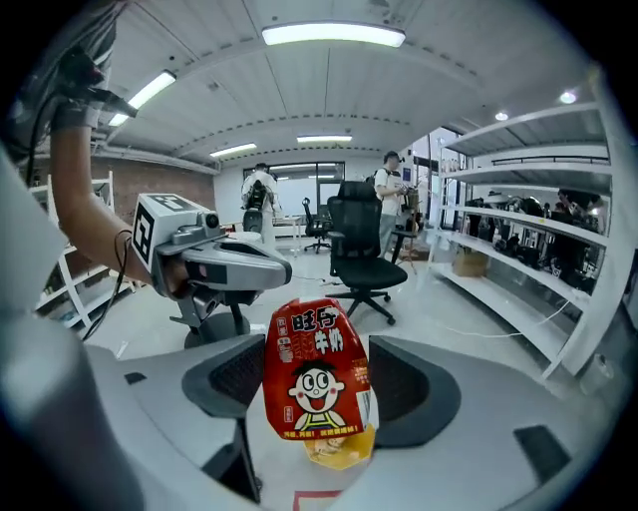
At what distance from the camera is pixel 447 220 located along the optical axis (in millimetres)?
5548

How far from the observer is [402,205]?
4575 millimetres

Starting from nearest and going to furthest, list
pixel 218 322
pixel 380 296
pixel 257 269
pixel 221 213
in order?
1. pixel 257 269
2. pixel 218 322
3. pixel 380 296
4. pixel 221 213

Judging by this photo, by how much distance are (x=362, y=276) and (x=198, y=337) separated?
4.808ft

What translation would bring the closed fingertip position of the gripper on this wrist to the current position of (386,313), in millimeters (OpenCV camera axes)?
(620, 406, 1092)

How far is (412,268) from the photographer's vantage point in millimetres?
2306

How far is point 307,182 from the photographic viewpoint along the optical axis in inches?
196.11

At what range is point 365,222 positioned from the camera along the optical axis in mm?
1338

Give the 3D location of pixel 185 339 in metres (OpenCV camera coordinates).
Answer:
(-1.143, 0.696, 0.992)

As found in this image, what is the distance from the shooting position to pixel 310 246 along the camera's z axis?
143.19 inches

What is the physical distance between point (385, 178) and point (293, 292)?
2.075 metres

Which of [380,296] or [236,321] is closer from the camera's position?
[236,321]

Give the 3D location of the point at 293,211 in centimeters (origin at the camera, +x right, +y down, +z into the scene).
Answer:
(-79.7, -180.3, 528.1)

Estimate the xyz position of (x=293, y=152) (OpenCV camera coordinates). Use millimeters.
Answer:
(-749, -3707, 4470)

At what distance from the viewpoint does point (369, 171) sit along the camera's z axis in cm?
466.9

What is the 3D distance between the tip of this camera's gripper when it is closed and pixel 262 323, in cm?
136.4

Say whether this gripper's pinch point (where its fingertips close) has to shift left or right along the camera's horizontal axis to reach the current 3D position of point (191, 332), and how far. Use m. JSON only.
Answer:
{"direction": "left", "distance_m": 1.130}

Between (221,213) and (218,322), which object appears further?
(221,213)

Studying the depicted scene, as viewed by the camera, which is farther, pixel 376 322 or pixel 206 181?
pixel 206 181

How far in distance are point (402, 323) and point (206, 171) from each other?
6.129 metres

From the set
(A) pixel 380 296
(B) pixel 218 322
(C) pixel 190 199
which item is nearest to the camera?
(B) pixel 218 322

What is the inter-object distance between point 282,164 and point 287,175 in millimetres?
419

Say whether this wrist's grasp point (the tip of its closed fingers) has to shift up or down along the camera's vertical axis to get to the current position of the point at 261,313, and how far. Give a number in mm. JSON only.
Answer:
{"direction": "down", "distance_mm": 476}

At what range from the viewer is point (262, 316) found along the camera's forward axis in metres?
1.373

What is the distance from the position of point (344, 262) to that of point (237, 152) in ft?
16.810

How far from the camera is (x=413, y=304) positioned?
4.634ft

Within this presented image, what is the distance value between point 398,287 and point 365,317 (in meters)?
0.783
